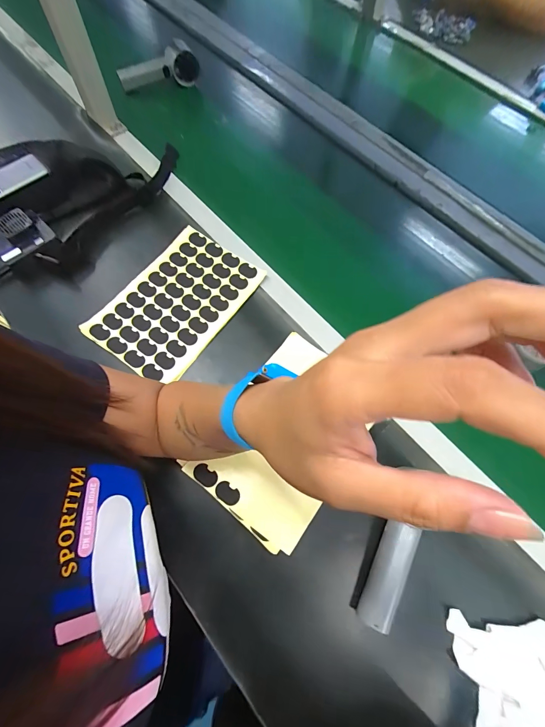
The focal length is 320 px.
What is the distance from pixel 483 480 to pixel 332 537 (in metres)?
0.189

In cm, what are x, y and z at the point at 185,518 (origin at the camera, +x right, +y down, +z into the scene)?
(-10.0, 17.7, 36.3)

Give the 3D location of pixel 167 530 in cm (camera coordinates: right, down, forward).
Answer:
(-11.7, 18.7, 35.6)

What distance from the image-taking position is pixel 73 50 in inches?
19.81

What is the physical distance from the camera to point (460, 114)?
30.34 inches

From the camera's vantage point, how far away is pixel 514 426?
0.246 ft

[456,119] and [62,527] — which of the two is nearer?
[62,527]

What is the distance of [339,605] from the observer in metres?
0.330

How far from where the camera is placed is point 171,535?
1.162 feet

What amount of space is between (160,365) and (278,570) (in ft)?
0.916

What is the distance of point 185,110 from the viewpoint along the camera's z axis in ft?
2.236

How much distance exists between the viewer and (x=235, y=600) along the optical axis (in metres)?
0.335

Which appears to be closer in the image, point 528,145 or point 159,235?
point 159,235

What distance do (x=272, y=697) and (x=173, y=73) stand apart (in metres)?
0.989

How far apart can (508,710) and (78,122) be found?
99.9 centimetres

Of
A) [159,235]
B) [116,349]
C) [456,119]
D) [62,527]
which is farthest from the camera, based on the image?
[456,119]

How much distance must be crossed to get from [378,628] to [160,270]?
501mm

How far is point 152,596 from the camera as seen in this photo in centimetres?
24.0

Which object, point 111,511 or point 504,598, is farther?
point 504,598

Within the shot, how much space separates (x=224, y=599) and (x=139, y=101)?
0.888m

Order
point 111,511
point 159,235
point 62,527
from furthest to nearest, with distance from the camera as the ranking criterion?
point 159,235
point 111,511
point 62,527

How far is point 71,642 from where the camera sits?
18.7 cm

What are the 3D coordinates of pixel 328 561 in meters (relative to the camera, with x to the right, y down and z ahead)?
(0.061, 0.214, 0.342)
